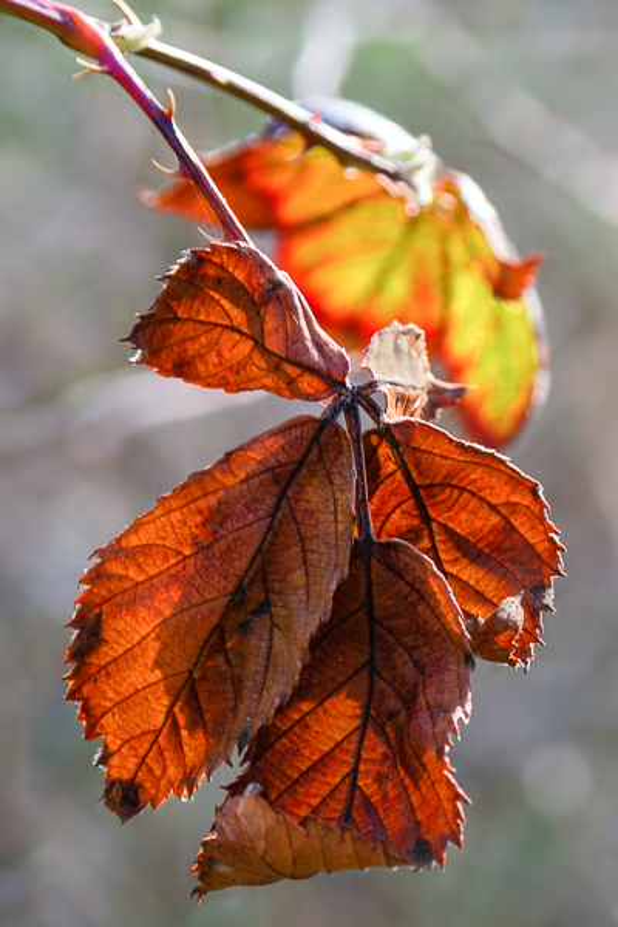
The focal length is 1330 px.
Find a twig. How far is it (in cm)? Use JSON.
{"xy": [277, 110], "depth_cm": 20.3}
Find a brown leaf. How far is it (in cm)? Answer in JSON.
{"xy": [209, 611], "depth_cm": 17.9}
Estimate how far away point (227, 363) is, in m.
0.183
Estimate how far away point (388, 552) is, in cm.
18.0
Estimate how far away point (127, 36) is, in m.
0.189
